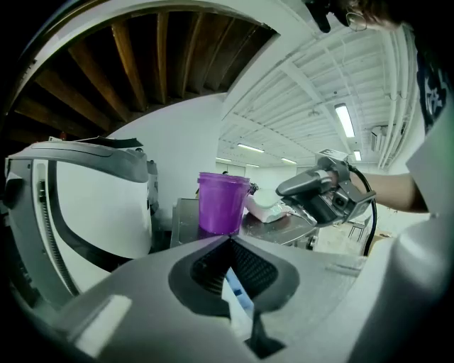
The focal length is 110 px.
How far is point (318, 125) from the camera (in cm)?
204.5
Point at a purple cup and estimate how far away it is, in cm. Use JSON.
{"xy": [223, 194], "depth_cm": 27.0}
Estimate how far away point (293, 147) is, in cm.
369.4
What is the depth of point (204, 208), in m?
0.29
